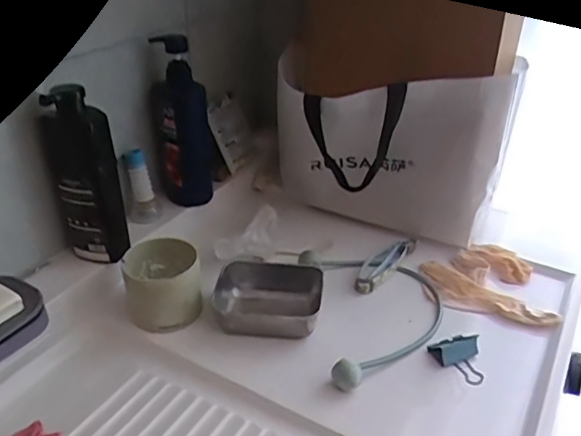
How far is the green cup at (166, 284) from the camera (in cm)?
71.2
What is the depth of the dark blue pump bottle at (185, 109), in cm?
83.7
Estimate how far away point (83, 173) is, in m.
0.665
